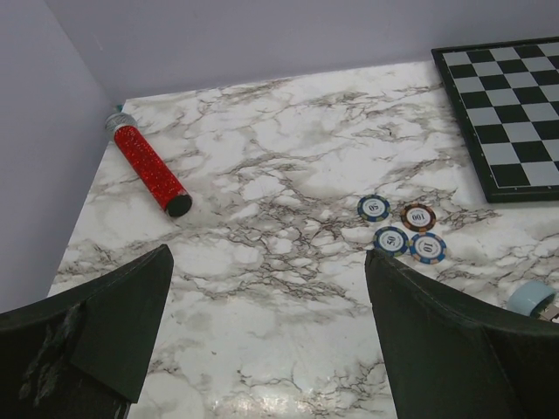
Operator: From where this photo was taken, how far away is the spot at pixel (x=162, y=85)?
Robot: 632 mm.
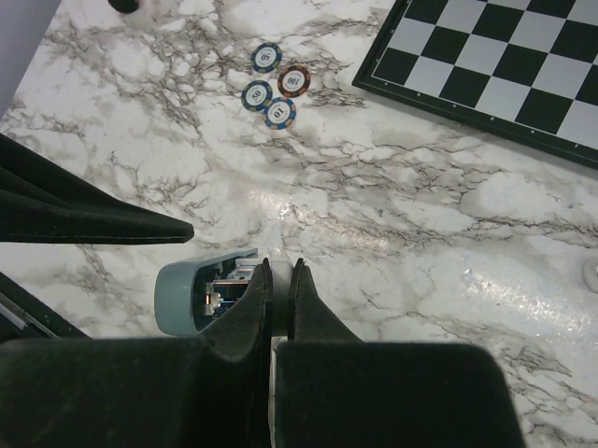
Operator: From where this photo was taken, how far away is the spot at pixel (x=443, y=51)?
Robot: 358 mm.
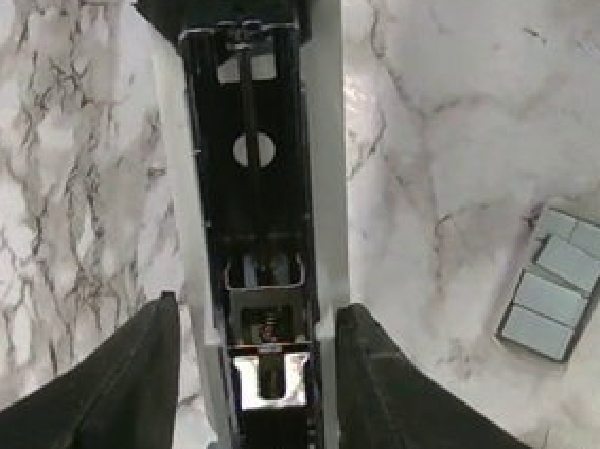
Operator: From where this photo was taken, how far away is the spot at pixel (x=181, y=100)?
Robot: 121 mm.
